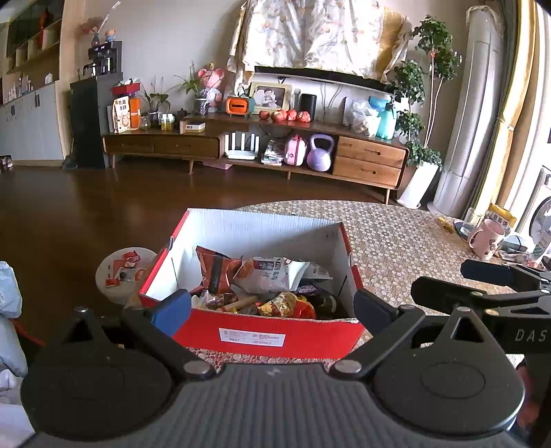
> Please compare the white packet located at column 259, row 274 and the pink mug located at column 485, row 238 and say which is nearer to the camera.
Pretty sure it's the white packet.
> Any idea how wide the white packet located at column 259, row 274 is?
Something like 5.3 cm.
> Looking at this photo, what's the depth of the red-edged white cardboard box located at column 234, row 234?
Estimated at 45.9 cm.
